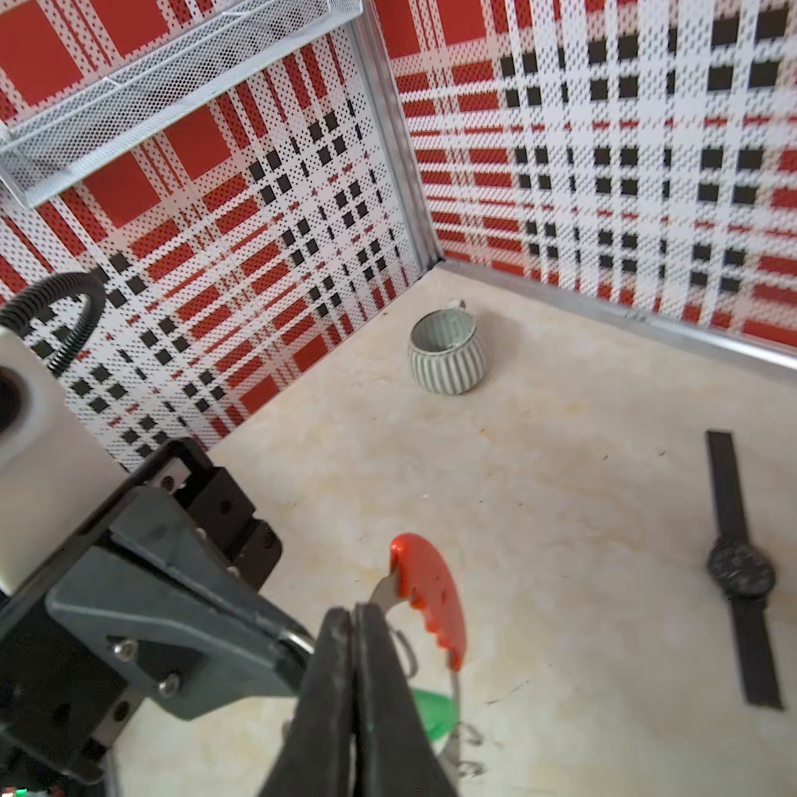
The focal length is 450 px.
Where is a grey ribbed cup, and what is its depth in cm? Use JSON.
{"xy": [461, 372], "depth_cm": 54.8}
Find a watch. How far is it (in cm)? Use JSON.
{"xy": [740, 568], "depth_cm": 34.3}
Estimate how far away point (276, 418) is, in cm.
69.6
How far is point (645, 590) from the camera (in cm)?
36.4
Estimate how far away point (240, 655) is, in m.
0.119
